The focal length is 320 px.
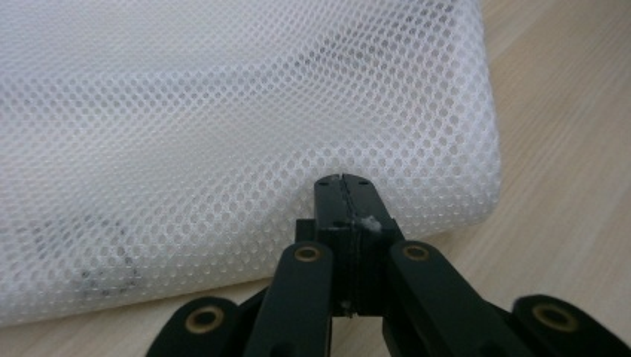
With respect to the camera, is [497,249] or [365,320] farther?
[497,249]

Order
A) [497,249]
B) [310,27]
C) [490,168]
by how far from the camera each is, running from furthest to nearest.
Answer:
[310,27] → [497,249] → [490,168]

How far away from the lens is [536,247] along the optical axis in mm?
127

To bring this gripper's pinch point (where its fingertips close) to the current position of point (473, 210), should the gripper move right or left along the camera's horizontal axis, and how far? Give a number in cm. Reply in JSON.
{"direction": "right", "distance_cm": 4.7}

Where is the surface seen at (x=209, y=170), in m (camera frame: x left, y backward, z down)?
(0.038, -0.114, -0.003)

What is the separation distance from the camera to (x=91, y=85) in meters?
0.15

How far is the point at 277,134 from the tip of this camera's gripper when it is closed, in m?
0.04

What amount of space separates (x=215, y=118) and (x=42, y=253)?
0.264ft

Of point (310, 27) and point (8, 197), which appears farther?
point (310, 27)

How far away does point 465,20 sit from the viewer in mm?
123

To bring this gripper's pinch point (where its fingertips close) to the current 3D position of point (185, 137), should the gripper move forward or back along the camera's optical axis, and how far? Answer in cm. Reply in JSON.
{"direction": "forward", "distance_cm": 2.2}

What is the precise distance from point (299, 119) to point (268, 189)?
0.04 metres

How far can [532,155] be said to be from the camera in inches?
5.70

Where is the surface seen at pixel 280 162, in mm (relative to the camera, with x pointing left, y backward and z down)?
(12, -110, -5)

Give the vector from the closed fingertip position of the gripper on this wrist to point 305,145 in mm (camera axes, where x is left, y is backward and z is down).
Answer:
(13, -9, -20)

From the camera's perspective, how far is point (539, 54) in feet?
0.56

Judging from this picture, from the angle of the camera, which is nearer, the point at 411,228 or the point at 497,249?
the point at 411,228

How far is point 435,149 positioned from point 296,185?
0.05m

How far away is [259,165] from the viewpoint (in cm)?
12.6

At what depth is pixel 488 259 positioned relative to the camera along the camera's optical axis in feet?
0.41

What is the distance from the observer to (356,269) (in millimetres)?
76

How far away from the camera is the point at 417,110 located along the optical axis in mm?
127

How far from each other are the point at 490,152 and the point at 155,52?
0.531ft

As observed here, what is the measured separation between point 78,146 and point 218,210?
7.7 cm

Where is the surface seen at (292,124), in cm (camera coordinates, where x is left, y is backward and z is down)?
(0.9, -13.0, -2.2)

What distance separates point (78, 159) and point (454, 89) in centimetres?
15.4

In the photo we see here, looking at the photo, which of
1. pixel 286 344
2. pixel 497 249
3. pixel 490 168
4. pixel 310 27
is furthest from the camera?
pixel 310 27
